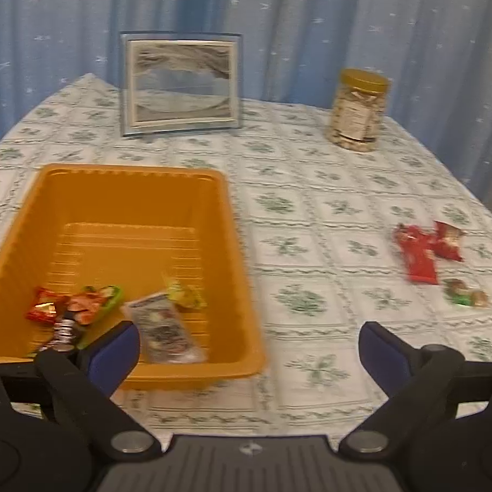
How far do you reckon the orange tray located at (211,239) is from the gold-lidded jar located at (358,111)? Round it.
44 centimeters
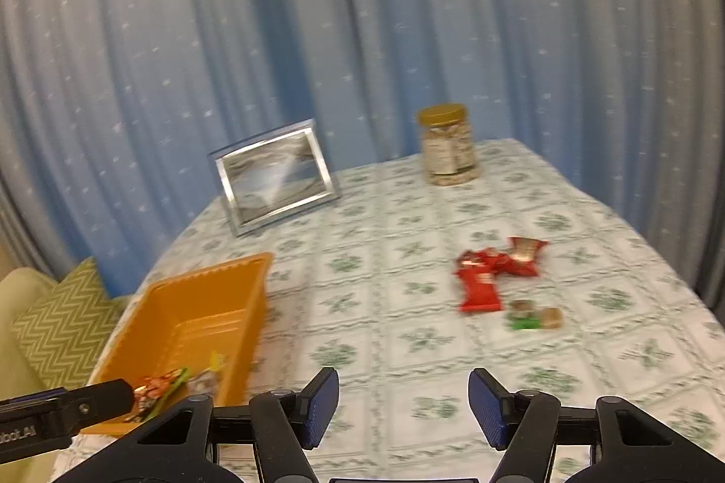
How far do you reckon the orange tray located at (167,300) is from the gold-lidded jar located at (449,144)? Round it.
53 centimeters
